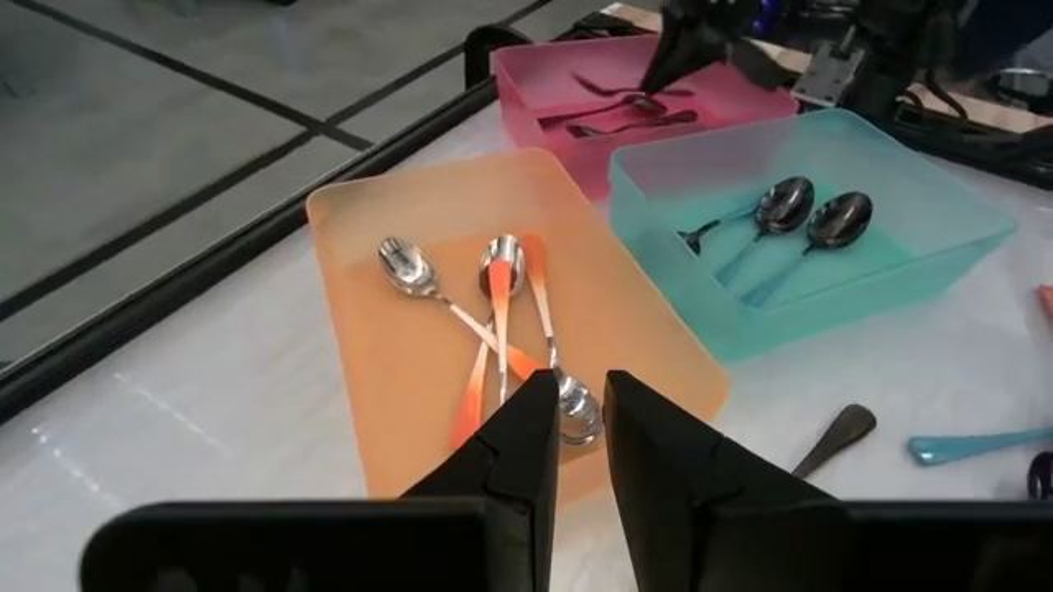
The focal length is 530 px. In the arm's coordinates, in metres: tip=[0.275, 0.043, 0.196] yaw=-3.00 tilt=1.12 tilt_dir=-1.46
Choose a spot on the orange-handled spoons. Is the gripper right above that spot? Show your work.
Orange-handled spoons: at (500, 313)
Where the gripper would land: below the picture
Error right in the picture: about -0.021 m
Error up in the picture: about 0.189 m
Picture right, in the arm's axes = (cos(yaw), sin(yaw)) = (cos(-3.00), sin(-3.00)) = (-0.990, -0.141)
Picture up, in the arm's axes = (-sin(yaw), cos(yaw)) = (0.141, -0.990)
Move = error right * picture right + error up * picture up = -0.021 * (-0.990, -0.141) + 0.189 * (0.141, -0.990) = (0.047, -0.184) m
Target = tip + move = (0.275, 0.043) + (0.047, -0.184) = (0.322, -0.141) m
Distance to move = sqrt(0.047^2 + (-0.184)^2) = 0.190 m
Lined up (within 0.02 m)? 0.190 >= 0.02, so no
